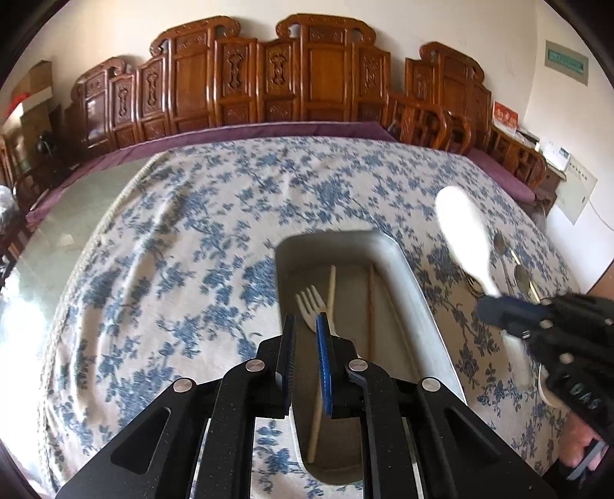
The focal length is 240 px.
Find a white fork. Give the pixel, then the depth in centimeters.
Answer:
(312, 303), 22.9 centimeters

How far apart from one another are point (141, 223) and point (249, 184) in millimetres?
200

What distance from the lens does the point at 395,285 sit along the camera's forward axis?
0.757 ft

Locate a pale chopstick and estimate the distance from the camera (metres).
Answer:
(330, 291), 0.242 metres

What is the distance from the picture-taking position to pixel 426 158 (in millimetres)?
545

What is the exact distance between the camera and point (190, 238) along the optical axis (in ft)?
0.961

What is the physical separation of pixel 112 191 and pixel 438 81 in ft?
5.278

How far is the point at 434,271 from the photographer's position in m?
0.272

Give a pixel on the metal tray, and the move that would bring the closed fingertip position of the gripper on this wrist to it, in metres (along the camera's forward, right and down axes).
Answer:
(418, 291), offset (0.056, 0.096, -0.008)

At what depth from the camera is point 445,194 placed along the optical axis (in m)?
0.134

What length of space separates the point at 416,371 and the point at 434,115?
915 mm

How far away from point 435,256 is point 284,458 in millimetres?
296

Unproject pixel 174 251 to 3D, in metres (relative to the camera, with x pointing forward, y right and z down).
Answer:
(0.276, -0.174, -0.012)

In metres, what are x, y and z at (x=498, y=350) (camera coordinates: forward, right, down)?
(0.194, 0.226, 0.105)

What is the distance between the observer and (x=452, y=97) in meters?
0.970

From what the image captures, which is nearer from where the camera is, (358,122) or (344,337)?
(344,337)

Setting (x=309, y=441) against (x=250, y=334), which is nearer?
(x=309, y=441)

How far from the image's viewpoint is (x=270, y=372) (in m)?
0.079

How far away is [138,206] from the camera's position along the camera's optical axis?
348 millimetres

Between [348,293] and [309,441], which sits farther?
[348,293]
